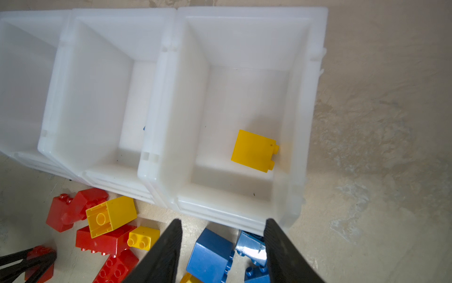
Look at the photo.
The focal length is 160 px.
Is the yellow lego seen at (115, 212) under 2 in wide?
Yes

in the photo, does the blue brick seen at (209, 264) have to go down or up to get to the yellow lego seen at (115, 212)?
up

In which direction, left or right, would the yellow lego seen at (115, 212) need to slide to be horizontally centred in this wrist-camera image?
right

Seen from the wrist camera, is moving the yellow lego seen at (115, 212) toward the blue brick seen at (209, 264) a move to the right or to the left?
right

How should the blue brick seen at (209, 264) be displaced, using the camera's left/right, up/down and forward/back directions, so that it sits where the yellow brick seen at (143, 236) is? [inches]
left by 3.4, up by 0.4 and forward by 1.3

